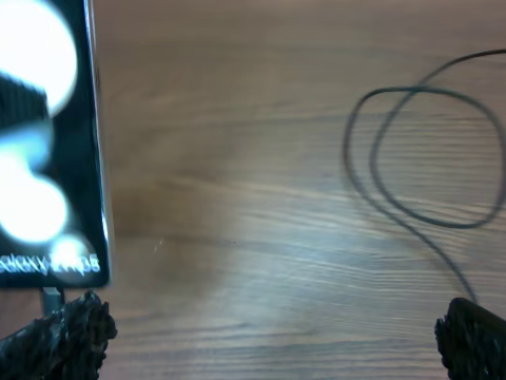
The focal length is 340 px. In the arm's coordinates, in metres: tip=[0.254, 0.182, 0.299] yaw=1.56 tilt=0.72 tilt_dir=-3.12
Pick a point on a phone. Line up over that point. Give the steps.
Phone: at (34, 163)
Going straight down, the gripper lands at: (288, 298)
Gap right in the picture ≈ -0.124 m
Gap up in the picture ≈ 0.065 m
Picture right, in the arm's axes = (cos(yaw), sin(yaw)) = (cos(1.56), sin(1.56)) = (0.011, 1.000)
Picture up, in the arm's axes = (-sin(yaw), cos(yaw)) = (-1.000, 0.011)
Move = gap right × picture right + gap up × picture up = -0.124 × (0.011, 1.000) + 0.065 × (-1.000, 0.011) = (-0.066, -0.123) m
Goal = tip + move = (0.254, 0.182) + (-0.066, -0.123) = (0.188, 0.059) m
Distance to move = √((-0.066)² + (-0.123)²) = 0.140 m
Already lined up (within 0.02 m)? 0.140 ≥ 0.02, so no
